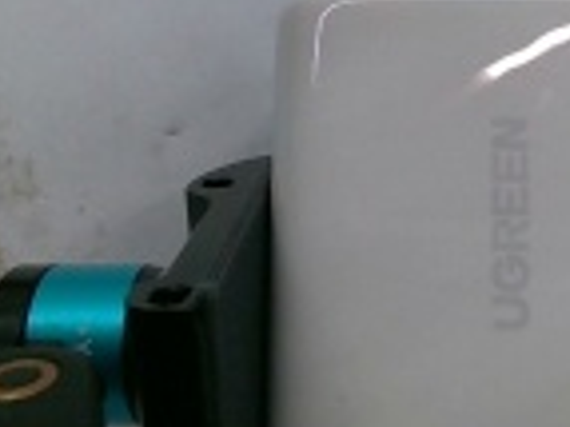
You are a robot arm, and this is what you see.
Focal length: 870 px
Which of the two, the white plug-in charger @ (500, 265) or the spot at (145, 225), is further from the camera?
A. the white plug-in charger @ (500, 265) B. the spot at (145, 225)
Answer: B.
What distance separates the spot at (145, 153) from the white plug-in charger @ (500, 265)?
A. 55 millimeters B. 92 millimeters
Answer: A.
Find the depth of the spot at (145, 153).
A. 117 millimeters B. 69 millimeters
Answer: A.
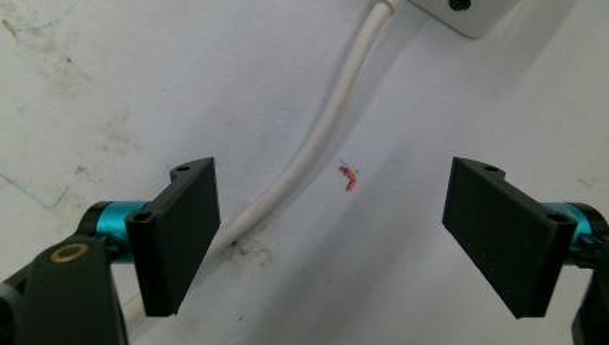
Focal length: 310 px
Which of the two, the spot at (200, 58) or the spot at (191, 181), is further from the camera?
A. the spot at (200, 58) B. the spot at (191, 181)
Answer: A.
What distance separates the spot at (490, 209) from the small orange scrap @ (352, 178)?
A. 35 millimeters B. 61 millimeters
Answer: B.
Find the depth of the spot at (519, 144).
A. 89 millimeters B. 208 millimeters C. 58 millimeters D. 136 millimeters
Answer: D.
